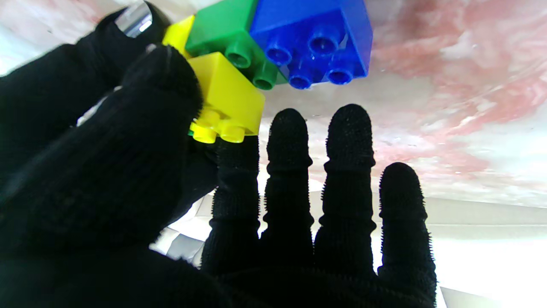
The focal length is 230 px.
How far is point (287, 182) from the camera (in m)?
0.120
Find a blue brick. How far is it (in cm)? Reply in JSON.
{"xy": [312, 33], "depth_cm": 6.9}
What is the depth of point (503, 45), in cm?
8.7
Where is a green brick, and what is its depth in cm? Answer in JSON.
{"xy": [219, 33], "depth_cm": 8.2}
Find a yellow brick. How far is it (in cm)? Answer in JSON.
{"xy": [230, 116], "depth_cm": 9.0}
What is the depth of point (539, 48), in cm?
8.4
